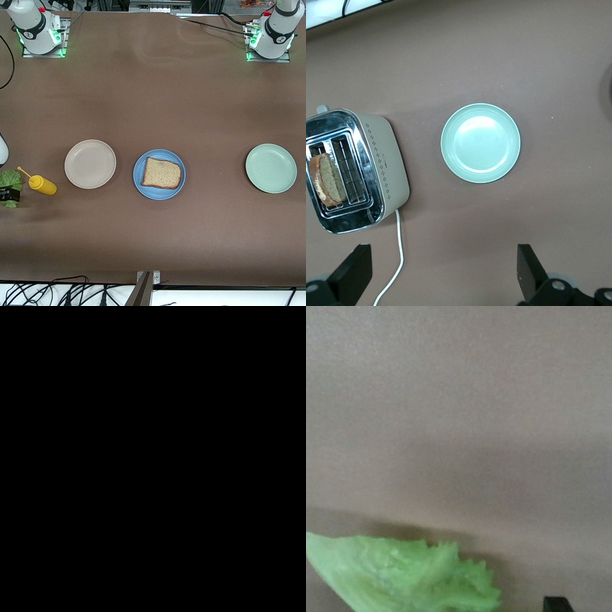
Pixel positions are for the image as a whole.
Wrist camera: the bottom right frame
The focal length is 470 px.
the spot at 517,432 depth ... 7.3 inches
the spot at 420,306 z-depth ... 7.1 inches
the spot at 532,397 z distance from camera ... 7.2 inches
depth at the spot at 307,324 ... 7.1 inches
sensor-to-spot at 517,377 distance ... 7.2 inches
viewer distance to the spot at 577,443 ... 7.3 inches
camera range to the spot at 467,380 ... 7.2 inches
